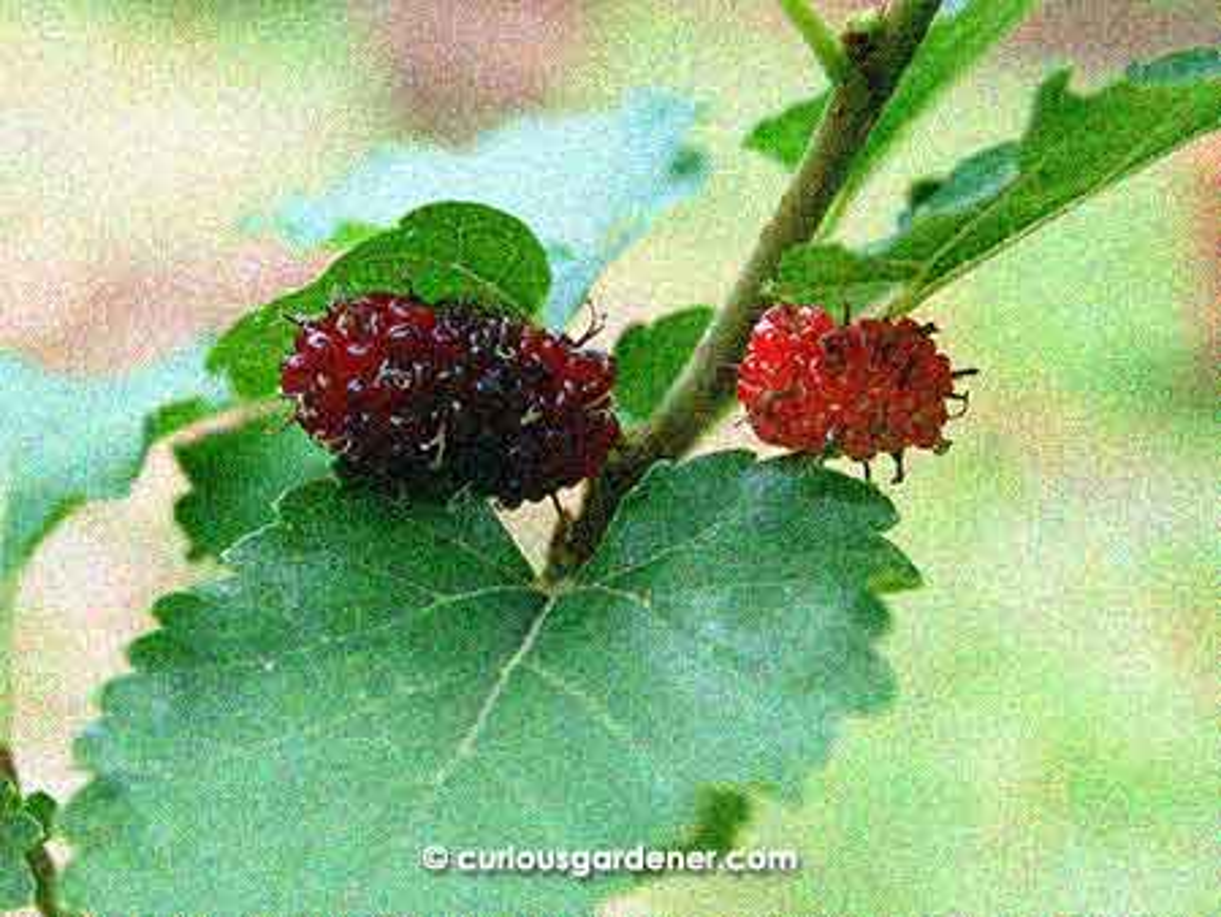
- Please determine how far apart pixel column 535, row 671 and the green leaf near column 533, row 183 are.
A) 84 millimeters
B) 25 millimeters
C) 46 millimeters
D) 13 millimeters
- A
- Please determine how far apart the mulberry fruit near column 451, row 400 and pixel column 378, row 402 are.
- 5 millimeters.
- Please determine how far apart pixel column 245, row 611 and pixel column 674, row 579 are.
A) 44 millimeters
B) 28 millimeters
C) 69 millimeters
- B
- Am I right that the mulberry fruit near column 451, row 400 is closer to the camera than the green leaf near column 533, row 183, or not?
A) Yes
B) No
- A
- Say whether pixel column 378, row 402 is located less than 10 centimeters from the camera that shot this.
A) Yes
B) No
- B
